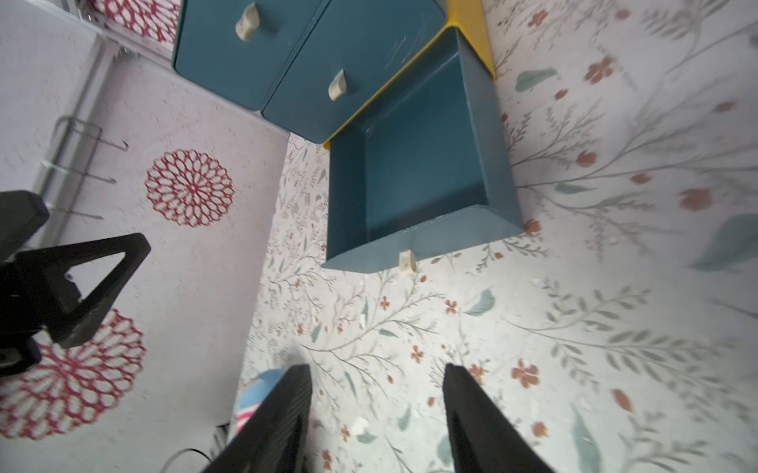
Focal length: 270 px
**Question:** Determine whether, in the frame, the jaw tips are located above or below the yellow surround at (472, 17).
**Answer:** Below.

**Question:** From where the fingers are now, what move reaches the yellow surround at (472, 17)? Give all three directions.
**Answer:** Right by 81 mm, then up by 141 mm, then forward by 219 mm.

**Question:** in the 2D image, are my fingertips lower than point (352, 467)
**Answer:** No.

